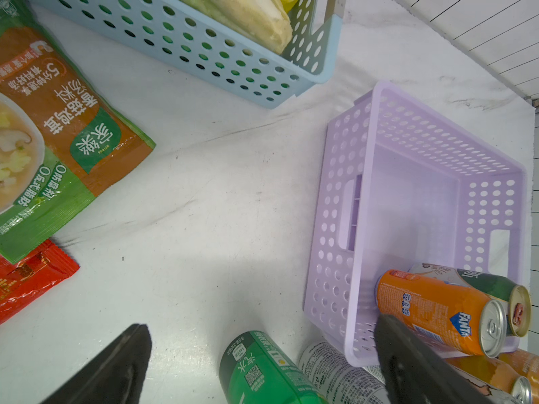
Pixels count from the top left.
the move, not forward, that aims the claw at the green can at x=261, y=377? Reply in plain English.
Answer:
0.010 m right and 0.110 m down to line up with the green can at x=261, y=377.
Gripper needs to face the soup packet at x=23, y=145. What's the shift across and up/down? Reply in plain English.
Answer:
0.160 m left and 0.050 m up in the gripper's own frame.
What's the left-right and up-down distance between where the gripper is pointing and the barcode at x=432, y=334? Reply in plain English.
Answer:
0.199 m right and 0.143 m down to line up with the barcode at x=432, y=334.
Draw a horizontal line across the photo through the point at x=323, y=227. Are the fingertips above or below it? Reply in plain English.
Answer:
In the photo, the fingertips are below the point at x=323, y=227.
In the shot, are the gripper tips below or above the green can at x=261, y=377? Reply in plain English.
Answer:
The gripper tips appear above the green can at x=261, y=377 in the shot.
